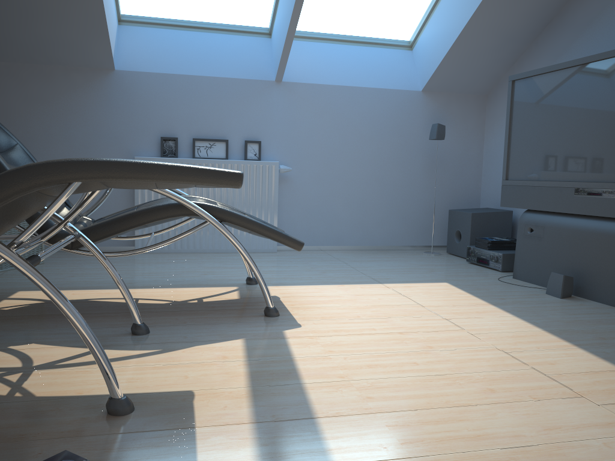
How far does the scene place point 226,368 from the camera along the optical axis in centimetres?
188

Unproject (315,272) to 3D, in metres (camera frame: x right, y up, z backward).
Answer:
(0.06, -0.30, -3.80)

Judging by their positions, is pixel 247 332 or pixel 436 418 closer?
pixel 436 418

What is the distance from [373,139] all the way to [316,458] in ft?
12.9

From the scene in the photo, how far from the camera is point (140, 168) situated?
1508mm

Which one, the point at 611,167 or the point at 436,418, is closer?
the point at 436,418

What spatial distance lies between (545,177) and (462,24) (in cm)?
151

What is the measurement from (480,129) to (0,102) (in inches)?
166

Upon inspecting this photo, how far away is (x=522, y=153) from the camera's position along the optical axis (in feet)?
12.3

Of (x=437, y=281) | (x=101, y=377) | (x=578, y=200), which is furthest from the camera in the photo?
(x=437, y=281)

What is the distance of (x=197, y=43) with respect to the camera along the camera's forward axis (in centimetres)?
466

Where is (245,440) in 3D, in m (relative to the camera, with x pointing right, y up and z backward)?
(-0.16, -0.54, -1.37)

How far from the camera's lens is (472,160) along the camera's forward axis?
518 cm

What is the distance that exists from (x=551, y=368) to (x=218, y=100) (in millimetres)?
3496

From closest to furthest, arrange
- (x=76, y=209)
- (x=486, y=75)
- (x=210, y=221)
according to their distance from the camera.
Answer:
(x=76, y=209) → (x=210, y=221) → (x=486, y=75)

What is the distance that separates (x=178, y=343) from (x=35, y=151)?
2943mm

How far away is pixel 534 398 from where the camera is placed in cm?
169

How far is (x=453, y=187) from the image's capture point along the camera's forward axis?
517 cm

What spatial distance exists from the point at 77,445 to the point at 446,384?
114cm

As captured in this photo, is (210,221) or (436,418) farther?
(210,221)

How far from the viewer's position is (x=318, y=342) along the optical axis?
2.20 metres

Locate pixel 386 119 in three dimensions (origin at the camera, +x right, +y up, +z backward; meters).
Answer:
(0.73, 1.03, -4.94)

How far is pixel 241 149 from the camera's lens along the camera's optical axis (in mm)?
4666
